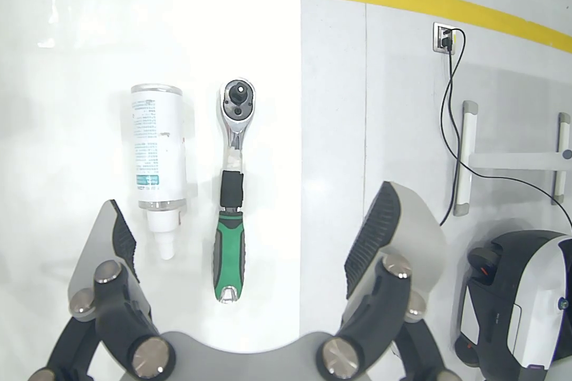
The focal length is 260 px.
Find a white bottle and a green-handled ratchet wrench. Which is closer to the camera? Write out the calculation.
White bottle: pixel (156, 104), depth ≈ 19.3 cm
Green-handled ratchet wrench: pixel (236, 98), depth ≈ 22.6 cm
Comparison: 19.3 < 22.6
Closer: white bottle
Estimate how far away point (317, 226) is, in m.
0.879
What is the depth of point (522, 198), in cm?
114.0
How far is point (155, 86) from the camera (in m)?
0.197
